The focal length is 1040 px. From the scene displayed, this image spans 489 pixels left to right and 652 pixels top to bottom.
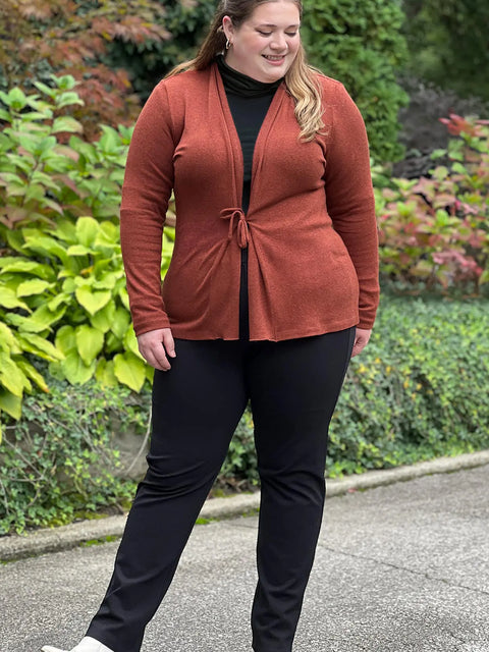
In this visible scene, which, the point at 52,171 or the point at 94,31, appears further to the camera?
the point at 94,31

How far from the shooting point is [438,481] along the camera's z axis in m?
5.61

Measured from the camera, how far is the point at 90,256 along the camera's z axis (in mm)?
5297

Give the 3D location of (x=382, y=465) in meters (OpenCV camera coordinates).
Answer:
(0.76, 0.77, 5.74)

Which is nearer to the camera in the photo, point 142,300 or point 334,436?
point 142,300

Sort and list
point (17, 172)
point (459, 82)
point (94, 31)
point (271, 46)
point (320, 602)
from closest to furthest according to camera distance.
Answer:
point (271, 46) < point (320, 602) < point (17, 172) < point (94, 31) < point (459, 82)

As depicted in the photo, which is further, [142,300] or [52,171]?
[52,171]

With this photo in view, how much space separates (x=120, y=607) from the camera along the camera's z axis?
106 inches

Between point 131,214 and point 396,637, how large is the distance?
62.1 inches

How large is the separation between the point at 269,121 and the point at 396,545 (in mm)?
2232

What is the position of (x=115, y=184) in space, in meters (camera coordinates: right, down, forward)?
(-0.69, -0.75, 5.56)

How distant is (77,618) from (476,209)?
520cm

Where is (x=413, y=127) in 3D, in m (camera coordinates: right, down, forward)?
(2.10, -2.47, 13.00)

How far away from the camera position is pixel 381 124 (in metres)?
8.87

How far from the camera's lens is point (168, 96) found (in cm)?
275

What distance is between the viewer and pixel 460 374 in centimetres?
626

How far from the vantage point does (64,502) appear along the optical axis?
4545 mm

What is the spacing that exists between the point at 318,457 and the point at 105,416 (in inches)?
78.5

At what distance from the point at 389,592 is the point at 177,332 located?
1507mm

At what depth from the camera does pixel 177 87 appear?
2.77 metres

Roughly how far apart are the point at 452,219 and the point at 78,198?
9.78ft

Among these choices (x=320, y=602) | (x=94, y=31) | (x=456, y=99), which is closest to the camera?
(x=320, y=602)

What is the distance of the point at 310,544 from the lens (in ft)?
9.36
